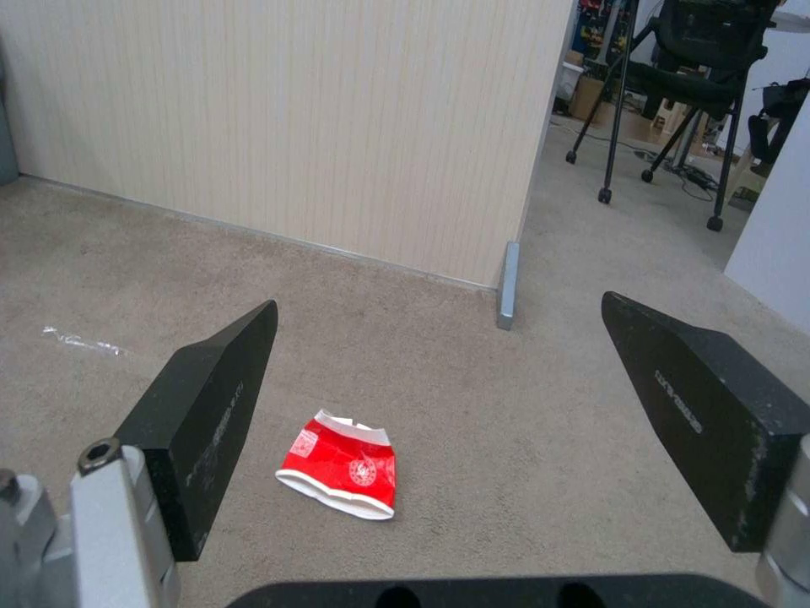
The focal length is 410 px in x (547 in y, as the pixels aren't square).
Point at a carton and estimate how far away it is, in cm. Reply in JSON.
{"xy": [342, 465], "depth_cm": 58.1}
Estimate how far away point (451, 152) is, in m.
0.930
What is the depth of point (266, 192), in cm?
100.2
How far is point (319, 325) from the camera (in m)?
0.829
